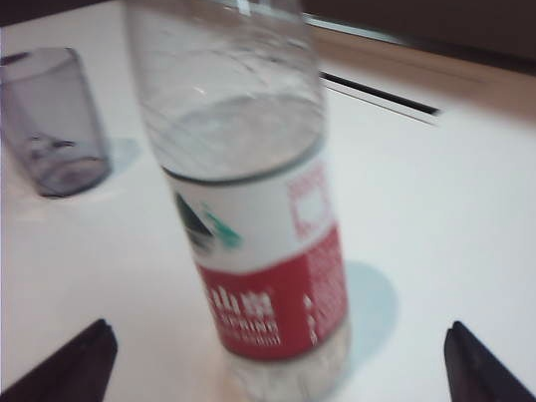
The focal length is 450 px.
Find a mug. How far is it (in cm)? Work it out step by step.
Pixel: (56, 123)
Opposite edges: (27, 51), (72, 195)
Span in pixels = sqrt((72 - 27)**2 + (195 - 51)**2) = 151 px
Physical span ~ 12.6 cm
Distance from the camera = focal length * physical span / span in pixels = 450 * 12.6 / 151 = 37.5 cm
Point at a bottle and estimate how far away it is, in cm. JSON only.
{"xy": [249, 194], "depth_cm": 14.7}
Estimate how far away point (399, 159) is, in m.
0.380
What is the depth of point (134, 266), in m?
0.301
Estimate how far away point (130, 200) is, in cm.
36.8
